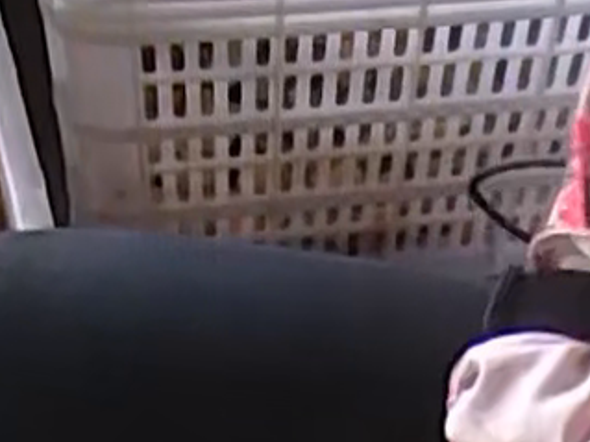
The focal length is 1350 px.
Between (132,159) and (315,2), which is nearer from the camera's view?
(315,2)

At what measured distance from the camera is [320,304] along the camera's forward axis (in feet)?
1.678

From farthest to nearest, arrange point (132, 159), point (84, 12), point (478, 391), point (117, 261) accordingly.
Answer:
point (132, 159) > point (84, 12) > point (117, 261) > point (478, 391)

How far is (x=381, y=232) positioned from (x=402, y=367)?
0.396 metres

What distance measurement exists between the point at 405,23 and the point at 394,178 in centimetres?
15.3

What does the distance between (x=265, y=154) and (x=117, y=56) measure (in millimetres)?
131

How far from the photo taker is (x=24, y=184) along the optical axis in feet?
2.011

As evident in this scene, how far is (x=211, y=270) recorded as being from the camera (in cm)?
50.0

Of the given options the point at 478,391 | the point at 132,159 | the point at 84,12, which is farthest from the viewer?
the point at 132,159

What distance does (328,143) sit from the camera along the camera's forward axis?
0.841 metres

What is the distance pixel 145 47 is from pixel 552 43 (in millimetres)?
243

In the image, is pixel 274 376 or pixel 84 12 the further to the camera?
pixel 84 12

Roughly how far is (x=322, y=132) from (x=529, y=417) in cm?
50.9

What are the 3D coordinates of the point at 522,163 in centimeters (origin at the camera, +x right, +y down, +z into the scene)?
(14.9, -3.7, 87.8)

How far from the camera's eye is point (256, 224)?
2.932ft

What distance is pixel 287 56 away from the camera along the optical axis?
0.769 m

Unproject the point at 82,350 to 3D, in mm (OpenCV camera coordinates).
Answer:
(-80, 49, 523)

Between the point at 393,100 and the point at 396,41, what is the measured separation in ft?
0.184

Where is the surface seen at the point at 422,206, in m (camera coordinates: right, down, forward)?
(0.085, -0.010, 0.902)

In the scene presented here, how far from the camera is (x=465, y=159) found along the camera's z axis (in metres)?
0.873

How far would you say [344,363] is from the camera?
529 mm

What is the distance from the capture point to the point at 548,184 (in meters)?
0.894

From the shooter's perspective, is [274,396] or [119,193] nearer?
[274,396]
